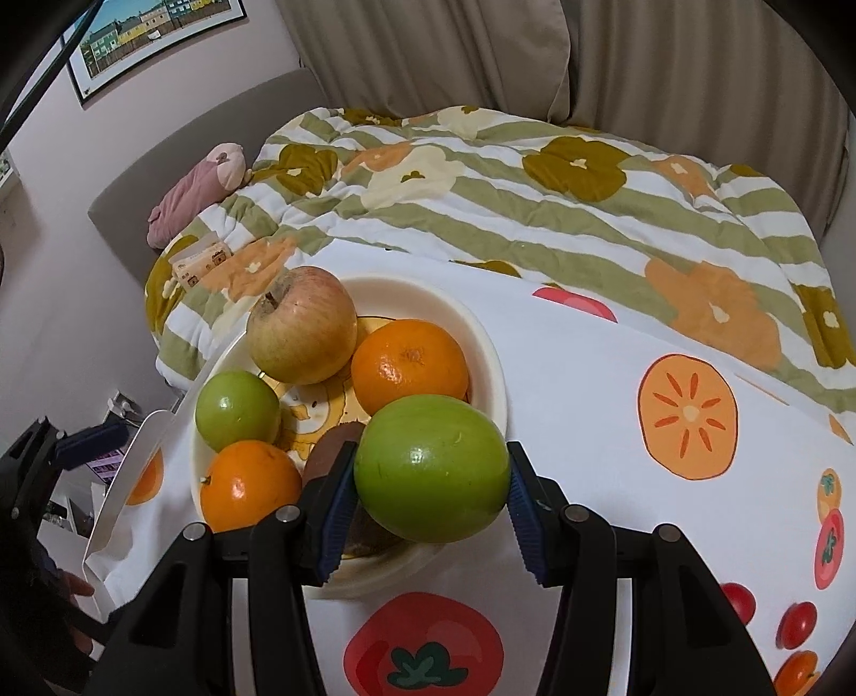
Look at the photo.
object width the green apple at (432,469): 5 centimetres
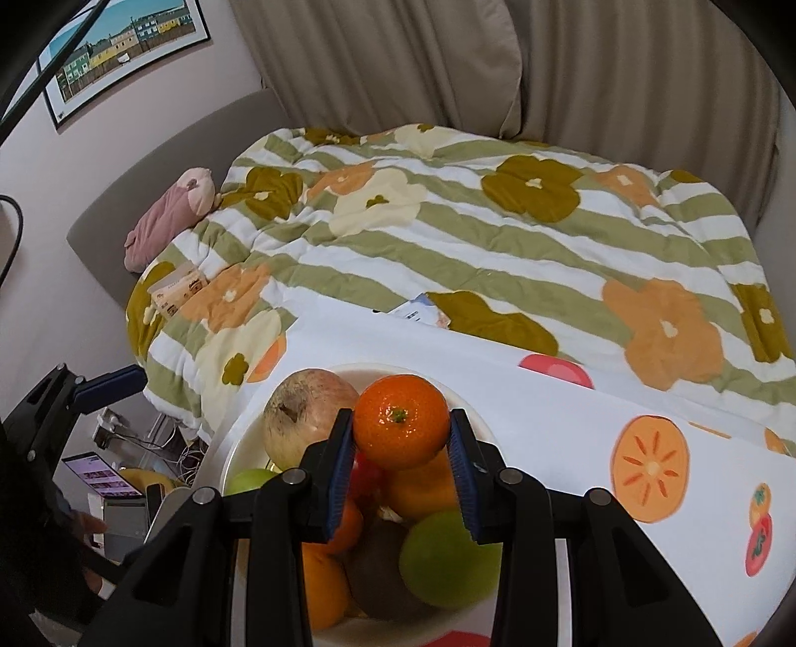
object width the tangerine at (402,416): 3 centimetres
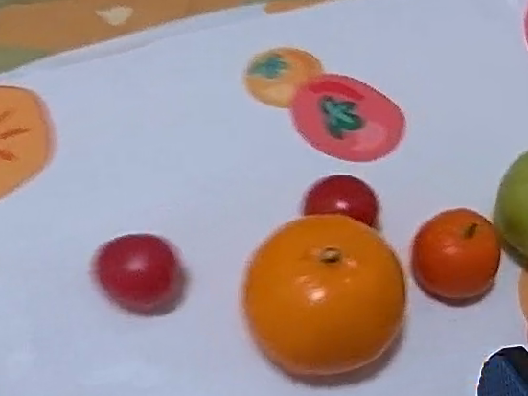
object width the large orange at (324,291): 6 centimetres
